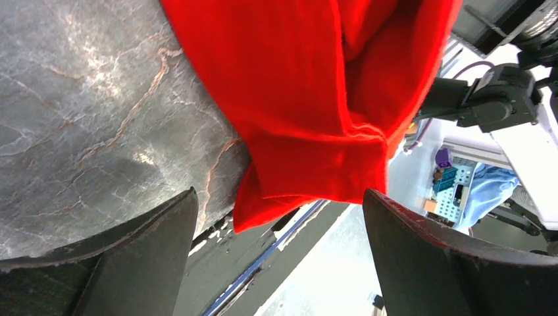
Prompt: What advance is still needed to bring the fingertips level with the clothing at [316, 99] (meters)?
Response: 0.025 meters

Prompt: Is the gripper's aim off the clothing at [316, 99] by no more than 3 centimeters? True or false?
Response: false

